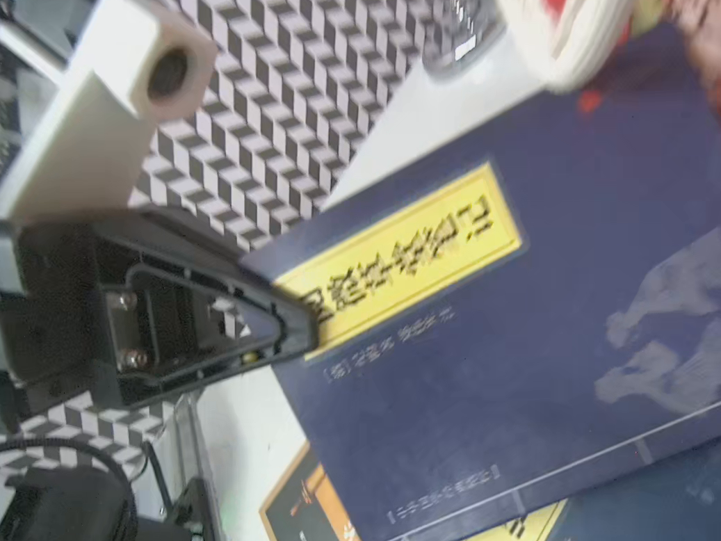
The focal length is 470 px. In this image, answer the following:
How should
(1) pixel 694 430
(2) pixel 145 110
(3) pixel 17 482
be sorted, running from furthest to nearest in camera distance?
(3) pixel 17 482 → (2) pixel 145 110 → (1) pixel 694 430

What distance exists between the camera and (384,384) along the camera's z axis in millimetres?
182

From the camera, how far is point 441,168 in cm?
17.8

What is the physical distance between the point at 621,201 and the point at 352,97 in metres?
0.57

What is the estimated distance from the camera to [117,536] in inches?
14.16

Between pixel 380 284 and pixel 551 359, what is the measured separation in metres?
0.07

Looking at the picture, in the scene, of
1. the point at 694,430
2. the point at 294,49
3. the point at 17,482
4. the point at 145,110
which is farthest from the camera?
the point at 294,49

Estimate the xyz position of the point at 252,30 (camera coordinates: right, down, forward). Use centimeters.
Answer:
(-12.6, -26.9, 62.4)

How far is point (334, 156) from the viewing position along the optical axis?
0.69m

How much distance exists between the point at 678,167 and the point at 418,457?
0.14m

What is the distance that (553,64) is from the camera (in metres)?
0.15

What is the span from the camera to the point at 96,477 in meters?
0.37

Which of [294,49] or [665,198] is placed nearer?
[665,198]

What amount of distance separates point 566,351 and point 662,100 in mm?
90

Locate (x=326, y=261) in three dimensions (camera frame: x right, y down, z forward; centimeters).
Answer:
(-1.2, -0.2, 18.8)

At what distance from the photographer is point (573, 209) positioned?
16.4cm

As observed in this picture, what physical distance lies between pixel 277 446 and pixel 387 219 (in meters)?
0.29

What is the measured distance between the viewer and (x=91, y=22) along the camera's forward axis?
0.17m

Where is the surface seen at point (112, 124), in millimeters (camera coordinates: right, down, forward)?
(-87, -47, 185)

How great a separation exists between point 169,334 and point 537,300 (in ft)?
0.49

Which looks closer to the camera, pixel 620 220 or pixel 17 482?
pixel 620 220

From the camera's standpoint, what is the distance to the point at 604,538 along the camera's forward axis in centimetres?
14.9

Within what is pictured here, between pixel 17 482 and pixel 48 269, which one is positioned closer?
pixel 48 269
